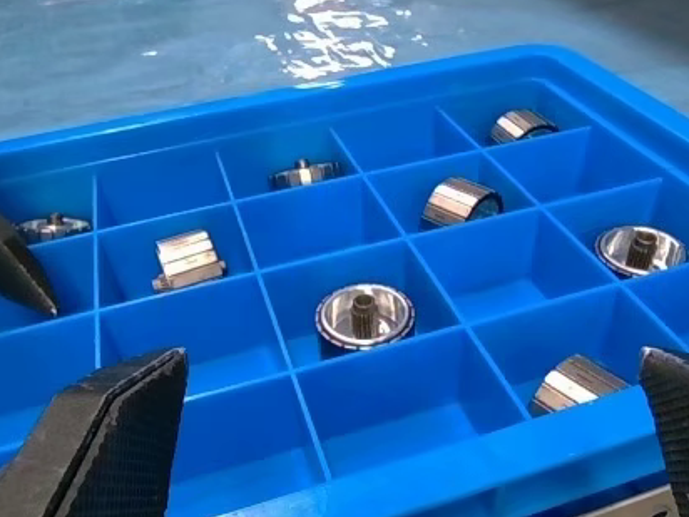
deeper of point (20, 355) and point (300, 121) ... point (300, 121)
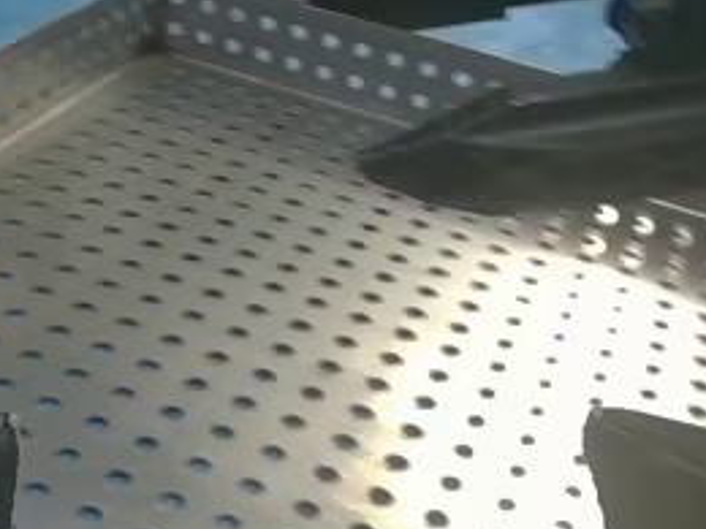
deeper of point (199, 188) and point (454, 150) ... point (199, 188)
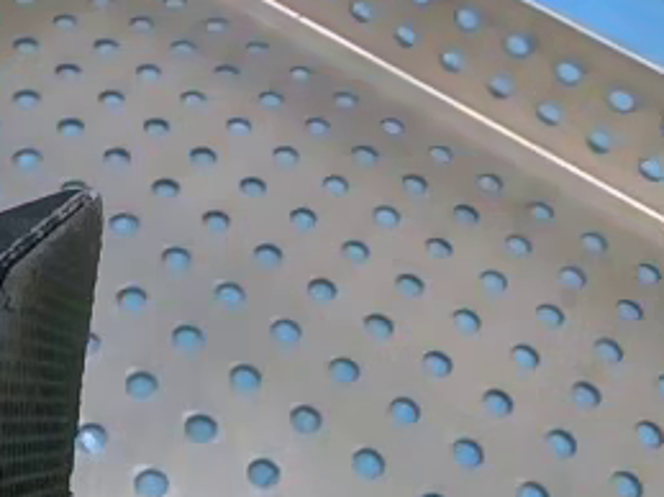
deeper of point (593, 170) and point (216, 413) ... point (593, 170)
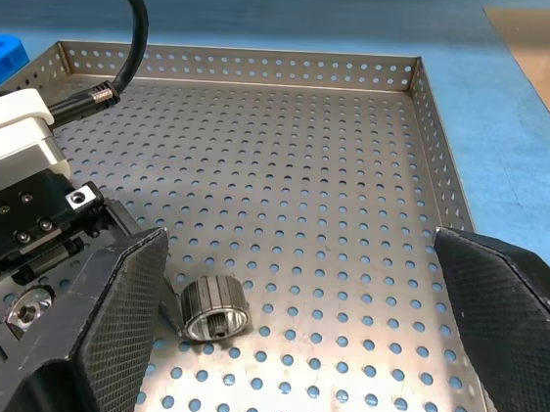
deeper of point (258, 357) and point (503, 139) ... point (503, 139)
